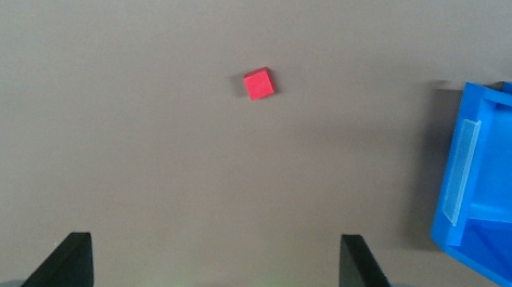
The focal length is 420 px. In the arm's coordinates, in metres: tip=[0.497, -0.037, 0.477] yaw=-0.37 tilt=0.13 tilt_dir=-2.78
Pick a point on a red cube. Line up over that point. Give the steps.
Red cube: at (259, 85)
Going straight down, the gripper lands at: (266, 92)
Error right in the picture ≈ -0.008 m
Error up in the picture ≈ 0.011 m
Picture right, in the arm's axes = (cos(yaw), sin(yaw)) = (cos(-0.37), sin(-0.37)) = (0.932, -0.362)
Picture up, in the arm's axes = (-sin(yaw), cos(yaw)) = (0.362, 0.932)
Move = error right × picture right + error up × picture up = -0.008 × (0.932, -0.362) + 0.011 × (0.362, 0.932) = (-0.003, 0.013) m
Target = tip + move = (0.497, -0.037) + (-0.003, 0.013) = (0.494, -0.024) m
Distance to move = √((-0.003)² + 0.013²) = 0.013 m
Lined up to begin with (within 0.02 m)? 0.013 < 0.02, so yes
